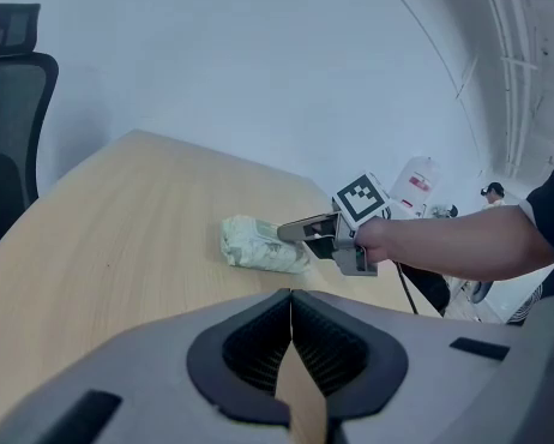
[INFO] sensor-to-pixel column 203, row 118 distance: 0.75 m.
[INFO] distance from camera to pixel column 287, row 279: 0.37 m.
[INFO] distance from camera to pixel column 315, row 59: 0.70 m.
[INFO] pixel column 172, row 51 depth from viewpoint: 0.52 m.
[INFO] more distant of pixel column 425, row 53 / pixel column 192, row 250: Pixel column 425, row 53.
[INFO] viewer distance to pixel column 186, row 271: 0.28 m.
